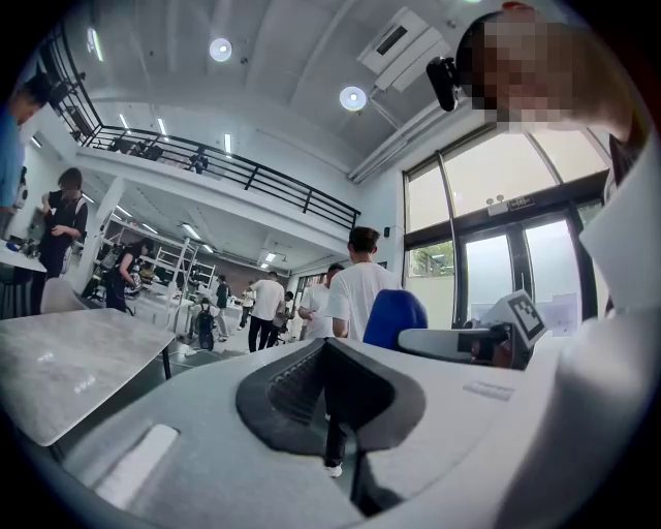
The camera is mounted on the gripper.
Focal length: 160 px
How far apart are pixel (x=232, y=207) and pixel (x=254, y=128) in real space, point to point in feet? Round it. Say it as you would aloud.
nine feet

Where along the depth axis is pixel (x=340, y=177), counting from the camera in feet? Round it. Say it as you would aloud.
thirteen feet

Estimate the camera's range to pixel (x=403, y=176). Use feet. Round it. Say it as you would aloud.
eleven feet

